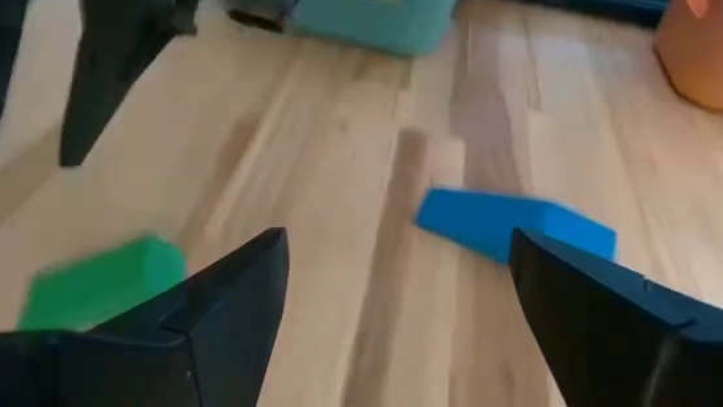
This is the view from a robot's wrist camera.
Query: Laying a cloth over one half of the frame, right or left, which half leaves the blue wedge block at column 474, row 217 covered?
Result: right
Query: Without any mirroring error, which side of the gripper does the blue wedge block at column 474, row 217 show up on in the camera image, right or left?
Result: right
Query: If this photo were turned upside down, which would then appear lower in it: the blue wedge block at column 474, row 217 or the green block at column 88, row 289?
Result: the blue wedge block
